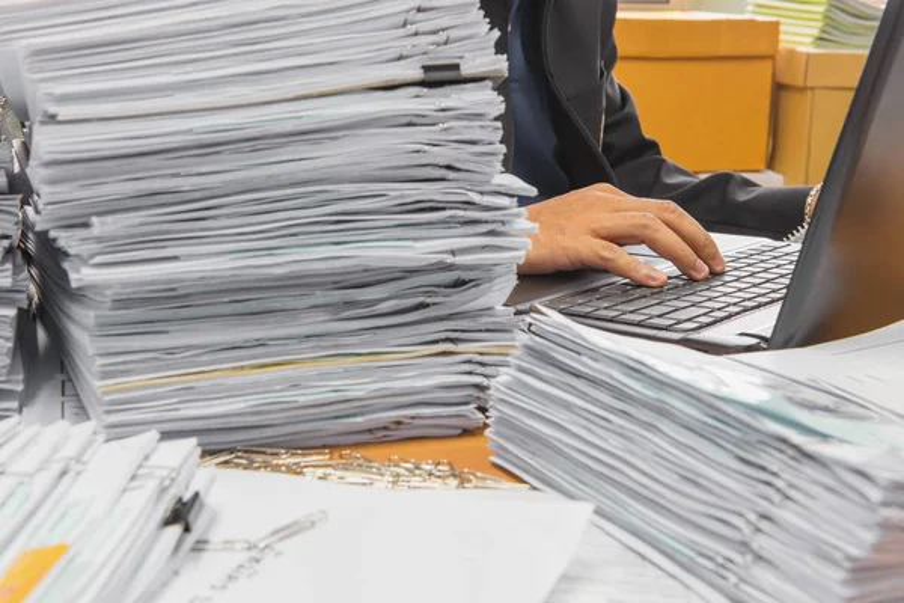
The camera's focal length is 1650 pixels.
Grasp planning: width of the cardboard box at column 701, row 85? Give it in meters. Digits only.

0.29

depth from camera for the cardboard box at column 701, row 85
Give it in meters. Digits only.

2.81

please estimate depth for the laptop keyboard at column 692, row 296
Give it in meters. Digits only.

1.24

